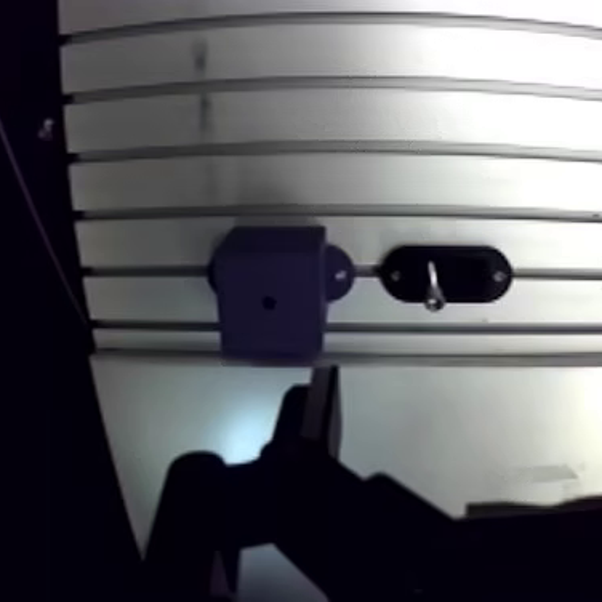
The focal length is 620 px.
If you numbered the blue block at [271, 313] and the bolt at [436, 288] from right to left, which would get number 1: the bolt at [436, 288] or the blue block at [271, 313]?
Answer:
The bolt
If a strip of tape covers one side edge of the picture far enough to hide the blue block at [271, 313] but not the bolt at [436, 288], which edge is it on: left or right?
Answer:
Left
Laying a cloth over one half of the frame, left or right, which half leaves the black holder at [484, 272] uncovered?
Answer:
Left
